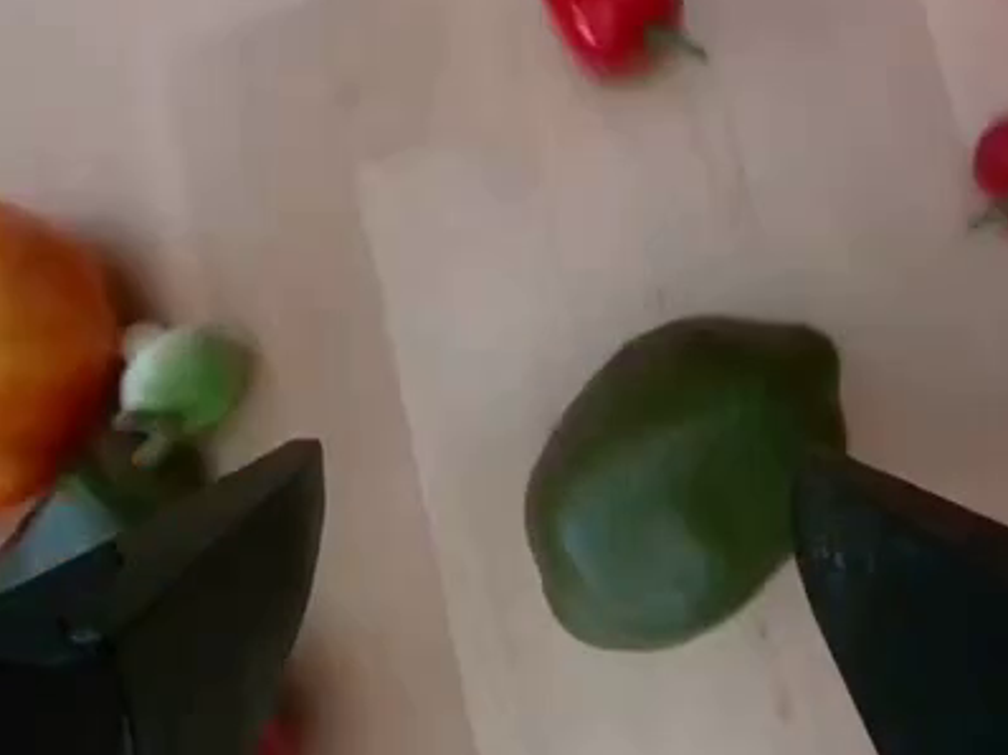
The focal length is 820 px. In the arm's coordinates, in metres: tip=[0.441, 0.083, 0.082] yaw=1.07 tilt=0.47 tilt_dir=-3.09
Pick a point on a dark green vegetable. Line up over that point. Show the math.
Dark green vegetable: pixel (682, 480)
Where the gripper would land: (612, 438)
Offset right in the image: about 0.013 m
Offset up in the image: about -0.008 m
Image right, in the arm's axes = (cos(yaw), sin(yaw)) = (cos(1.07), sin(1.07)) = (0.480, 0.877)
Image up, in the arm's axes = (-sin(yaw), cos(yaw)) = (-0.877, 0.480)
Move = offset right * image right + offset up * image up = 0.013 * (0.480, 0.877) + (-0.008) * (-0.877, 0.480) = (0.013, 0.008) m
Goal = tip + move = (0.441, 0.083) + (0.013, 0.008) = (0.454, 0.091) m
Length of the move = sqrt(0.013^2 + 0.008^2) = 0.015 m
Lined up before the move (within 0.02 m)? 0.015 < 0.02, so yes
